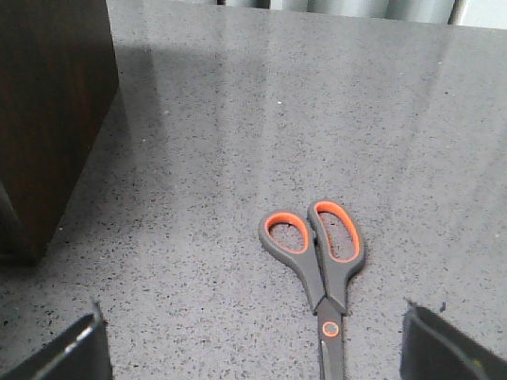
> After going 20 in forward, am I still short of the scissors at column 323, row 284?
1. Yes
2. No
2
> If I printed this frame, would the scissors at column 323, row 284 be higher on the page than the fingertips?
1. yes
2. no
1
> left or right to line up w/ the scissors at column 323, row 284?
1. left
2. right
2
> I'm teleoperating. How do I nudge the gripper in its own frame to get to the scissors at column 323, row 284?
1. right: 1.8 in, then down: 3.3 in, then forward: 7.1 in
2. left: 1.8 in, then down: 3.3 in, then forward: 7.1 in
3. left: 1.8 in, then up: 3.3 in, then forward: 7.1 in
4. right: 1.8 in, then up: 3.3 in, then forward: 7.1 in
1
